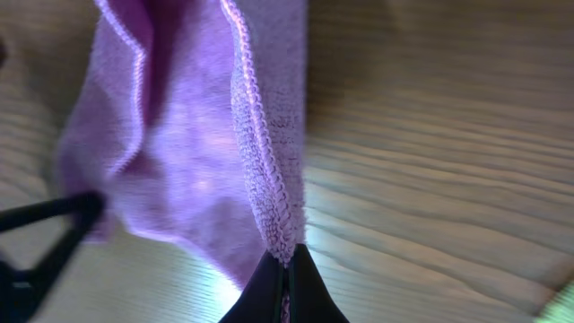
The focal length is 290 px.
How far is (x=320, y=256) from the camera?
0.674 ft

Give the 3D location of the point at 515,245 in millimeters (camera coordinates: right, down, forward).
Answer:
(144, 53, 180)

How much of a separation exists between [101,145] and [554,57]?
27.6 cm

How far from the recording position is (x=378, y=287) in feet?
0.666

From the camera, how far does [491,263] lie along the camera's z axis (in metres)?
0.185

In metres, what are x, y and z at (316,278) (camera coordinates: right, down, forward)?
(0.008, 0.029, 0.070)

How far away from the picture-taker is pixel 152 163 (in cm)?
19.7

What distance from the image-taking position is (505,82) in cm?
16.0

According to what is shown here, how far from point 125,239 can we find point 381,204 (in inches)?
7.86

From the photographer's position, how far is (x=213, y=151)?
18.7 cm

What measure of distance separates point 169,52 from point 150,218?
0.115 metres

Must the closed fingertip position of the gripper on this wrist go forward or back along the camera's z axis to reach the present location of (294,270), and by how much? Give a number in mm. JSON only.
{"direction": "back", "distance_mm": 21}

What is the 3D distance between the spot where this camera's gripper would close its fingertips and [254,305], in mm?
38

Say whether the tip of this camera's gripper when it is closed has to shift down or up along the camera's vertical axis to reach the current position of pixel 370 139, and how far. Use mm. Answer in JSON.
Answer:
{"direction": "up", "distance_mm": 48}

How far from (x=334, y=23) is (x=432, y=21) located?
54 mm

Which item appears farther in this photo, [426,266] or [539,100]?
[426,266]

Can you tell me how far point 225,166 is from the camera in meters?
0.188

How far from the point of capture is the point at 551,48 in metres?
0.153

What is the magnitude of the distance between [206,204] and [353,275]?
114 mm

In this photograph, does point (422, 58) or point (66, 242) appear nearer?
point (422, 58)

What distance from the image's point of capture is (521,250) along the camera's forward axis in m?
0.180

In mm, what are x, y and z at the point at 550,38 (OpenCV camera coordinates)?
(140, -64, 152)

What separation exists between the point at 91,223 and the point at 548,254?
29.9 cm

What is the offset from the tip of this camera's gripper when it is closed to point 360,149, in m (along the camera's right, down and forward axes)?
(0.048, -0.042, 0.088)
